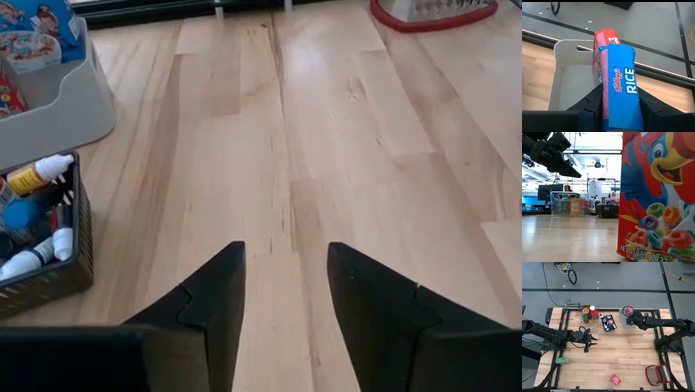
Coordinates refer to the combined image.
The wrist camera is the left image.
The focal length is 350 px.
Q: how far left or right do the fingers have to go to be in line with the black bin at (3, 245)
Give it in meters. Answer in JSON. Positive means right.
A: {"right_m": -0.187}
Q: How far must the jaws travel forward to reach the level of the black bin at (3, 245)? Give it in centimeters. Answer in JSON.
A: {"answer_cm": 12.1}
